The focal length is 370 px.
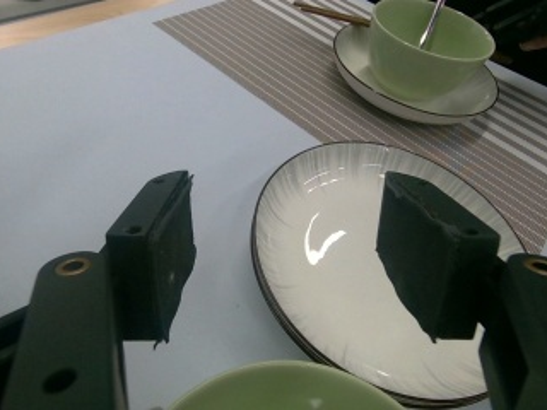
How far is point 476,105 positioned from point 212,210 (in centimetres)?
29.7

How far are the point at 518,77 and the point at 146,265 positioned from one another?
21.95 inches

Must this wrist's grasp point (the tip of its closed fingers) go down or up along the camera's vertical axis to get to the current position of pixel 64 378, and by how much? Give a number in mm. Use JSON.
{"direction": "down", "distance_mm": 29}

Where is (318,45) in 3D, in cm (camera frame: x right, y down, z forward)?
(5.5, -19.5, 45.3)

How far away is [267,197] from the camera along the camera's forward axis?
9.60 inches

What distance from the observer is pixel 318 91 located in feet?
1.284

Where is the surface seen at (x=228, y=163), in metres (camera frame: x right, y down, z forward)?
(-0.038, -0.035, 0.306)

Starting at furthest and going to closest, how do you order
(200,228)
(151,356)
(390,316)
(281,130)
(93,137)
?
1. (281,130)
2. (93,137)
3. (200,228)
4. (390,316)
5. (151,356)

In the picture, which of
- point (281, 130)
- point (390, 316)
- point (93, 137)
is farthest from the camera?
point (281, 130)

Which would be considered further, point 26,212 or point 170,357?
point 26,212

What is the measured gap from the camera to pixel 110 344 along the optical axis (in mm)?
55

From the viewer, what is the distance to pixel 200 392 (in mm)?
130

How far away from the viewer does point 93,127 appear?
1.005 feet

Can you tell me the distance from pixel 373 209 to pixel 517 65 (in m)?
0.400

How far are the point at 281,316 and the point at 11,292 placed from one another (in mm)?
160

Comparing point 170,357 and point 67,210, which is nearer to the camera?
point 170,357

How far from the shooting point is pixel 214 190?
286 mm

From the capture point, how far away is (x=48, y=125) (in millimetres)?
300

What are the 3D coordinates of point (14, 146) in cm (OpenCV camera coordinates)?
(-20.2, -4.6, 28.0)

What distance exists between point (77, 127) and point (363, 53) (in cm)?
31.3

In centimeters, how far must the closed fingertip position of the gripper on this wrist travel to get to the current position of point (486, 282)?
5.6

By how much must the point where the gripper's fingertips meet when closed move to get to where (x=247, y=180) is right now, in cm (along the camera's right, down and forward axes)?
(-2.3, -1.5, 19.0)

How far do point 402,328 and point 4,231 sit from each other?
0.262 meters

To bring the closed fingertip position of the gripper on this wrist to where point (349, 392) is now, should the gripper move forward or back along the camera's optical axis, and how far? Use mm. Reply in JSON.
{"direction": "forward", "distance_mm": 39}

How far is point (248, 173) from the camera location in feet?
0.995

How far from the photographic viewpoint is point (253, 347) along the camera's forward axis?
21.8 cm

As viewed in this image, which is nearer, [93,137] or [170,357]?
[170,357]
